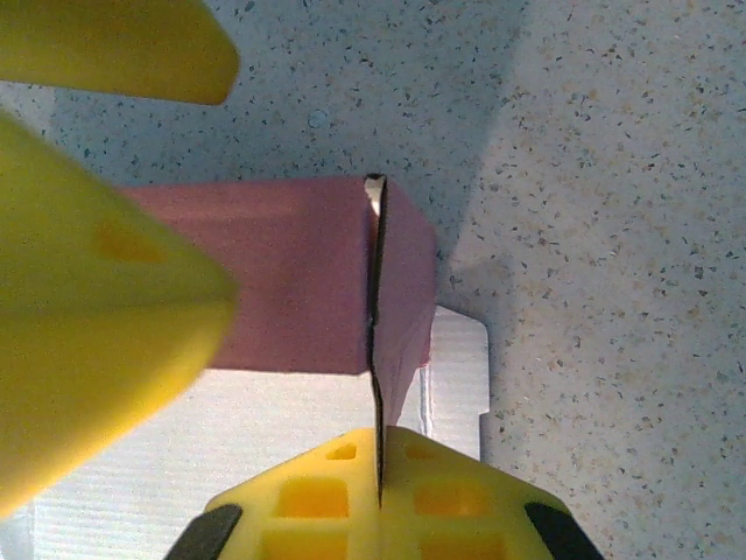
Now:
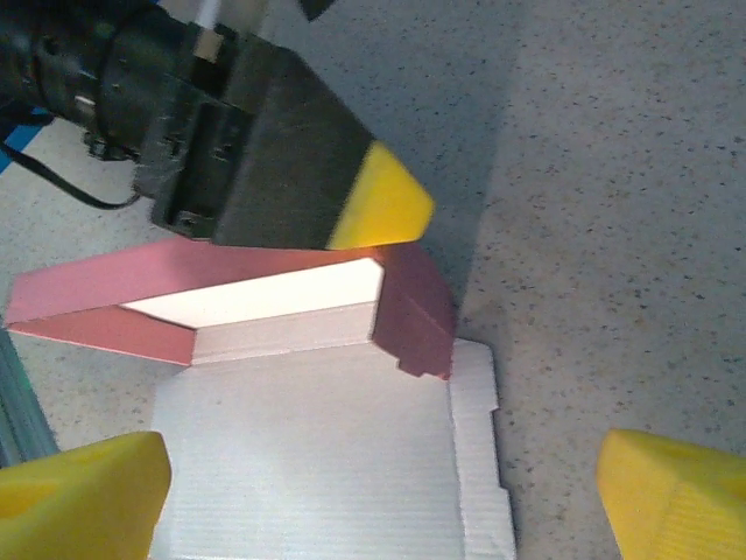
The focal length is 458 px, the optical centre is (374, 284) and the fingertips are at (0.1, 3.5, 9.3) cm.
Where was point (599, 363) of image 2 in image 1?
[629, 363]
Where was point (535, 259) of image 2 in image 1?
[565, 200]
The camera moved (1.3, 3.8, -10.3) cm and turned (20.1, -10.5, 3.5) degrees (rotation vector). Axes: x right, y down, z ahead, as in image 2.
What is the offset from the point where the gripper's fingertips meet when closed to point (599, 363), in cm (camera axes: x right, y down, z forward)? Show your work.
Same point in image 1: (629, 363)
Lens distortion: small
Without the rotation = (629, 363) rotated by (-20.1, 10.5, -3.5) degrees = (815, 550)
Parallax in x = 815 - 599 = 216 px
Pixels from centre = 815 - 374 = 441 px
Depth = (focal length × move right - pixels from centre × move ahead) / parallax = (458 × 1.3 - 441 × (-10.3)) / 216 = (595.4 - (-4542.3)) / 216 = 5137.7 / 216 = 23.8 cm
Right of the camera = (x - centre x) × depth / focal length = (599 - 374) × 23.8 / 458 = 11.7 cm
Down from the camera = (y - centre y) × depth / focal length = (363 - 284) × 23.8 / 458 = 4.1 cm
Offset = (right, down, depth) - fingertips = (11.7, 4.1, 23.8) - (0.1, 3.5, 9.3) = (11.6, 0.6, 14.5) cm
Between the fingers? no
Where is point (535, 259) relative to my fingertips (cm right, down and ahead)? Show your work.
Same point in image 1: (565, 200)
Lens distortion: small
Without the rotation = (565, 200) rotated by (-20.1, 10.5, -3.5) degrees = (670, 347)
Parallax in x = 670 - 535 = 135 px
Pixels from centre = 670 - 374 = 296 px
Depth = (focal length × move right - pixels from centre × move ahead) / parallax = (458 × 1.3 - 296 × (-10.3)) / 135 = (595.4 - (-3048.8)) / 135 = 3644.2 / 135 = 27.0 cm
Right of the camera = (x - centre x) × depth / focal length = (535 - 374) × 27.0 / 458 = 9.5 cm
Down from the camera = (y - centre y) × depth / focal length = (259 - 284) × 27.0 / 458 = -1.5 cm
Offset = (right, down, depth) - fingertips = (9.5, -1.5, 27.0) - (0.1, 3.5, 9.3) = (9.4, -5.0, 17.7) cm
Between the fingers? no
